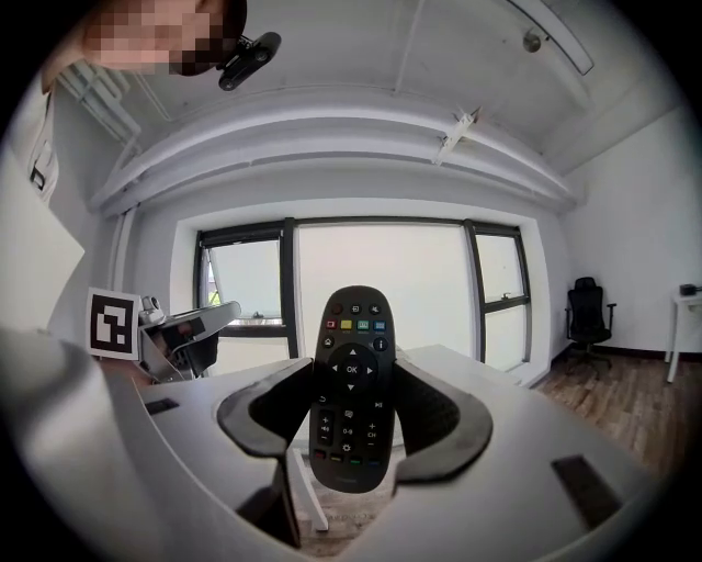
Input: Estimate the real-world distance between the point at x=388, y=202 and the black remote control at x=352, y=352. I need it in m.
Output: 1.2 m
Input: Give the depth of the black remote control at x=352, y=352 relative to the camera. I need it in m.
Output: 0.1 m
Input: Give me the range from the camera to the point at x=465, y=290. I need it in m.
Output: 1.4 m
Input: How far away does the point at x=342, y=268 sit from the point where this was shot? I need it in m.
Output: 1.3 m
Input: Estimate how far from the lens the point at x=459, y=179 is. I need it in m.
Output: 1.1 m
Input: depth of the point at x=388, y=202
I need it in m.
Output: 1.1 m
